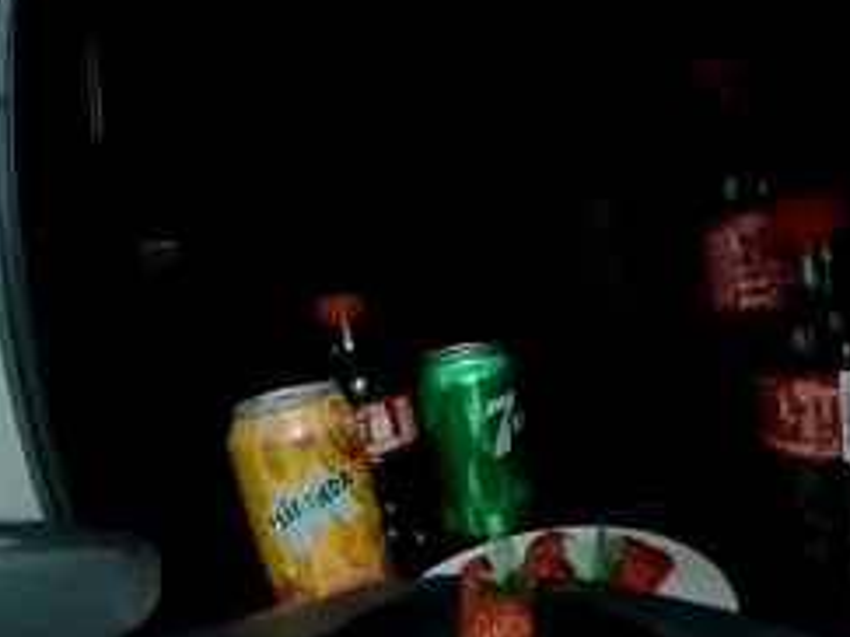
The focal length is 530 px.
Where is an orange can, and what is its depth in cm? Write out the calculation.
Position in the image: (306, 491)
Endpoints: (246, 506), (368, 476)
Apparent span = sqrt((368 - 246)^2 + (506 - 476)^2) = 126 px
Actual span: about 5.8 cm
Distance = focal length * actual span / apparent span = 530 * 5.8 / 126 = 24.4 cm
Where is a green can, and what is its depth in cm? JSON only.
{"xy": [477, 435], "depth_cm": 30.2}
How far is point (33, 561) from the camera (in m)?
0.088
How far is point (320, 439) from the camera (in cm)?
23.0
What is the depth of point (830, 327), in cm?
17.4
